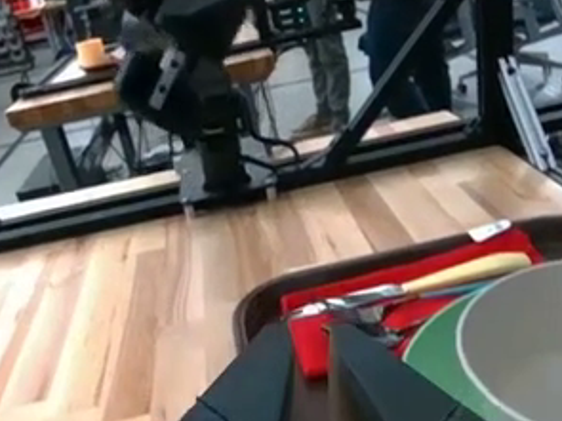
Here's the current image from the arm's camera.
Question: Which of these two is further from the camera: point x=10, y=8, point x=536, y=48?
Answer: point x=10, y=8

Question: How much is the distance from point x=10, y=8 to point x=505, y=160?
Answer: 502.2 centimeters

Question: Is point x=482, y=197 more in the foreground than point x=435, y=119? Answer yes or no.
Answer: yes

